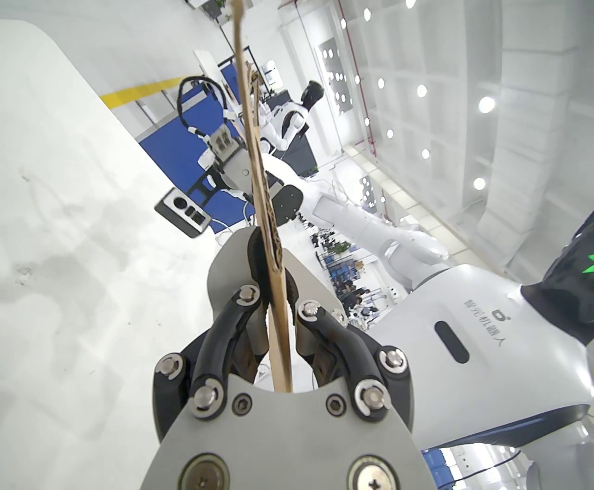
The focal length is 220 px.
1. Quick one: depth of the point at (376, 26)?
430.3 cm
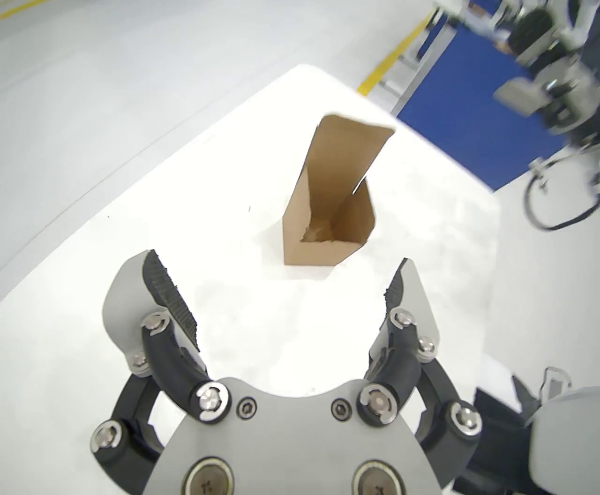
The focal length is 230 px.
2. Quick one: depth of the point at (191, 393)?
6.1 cm
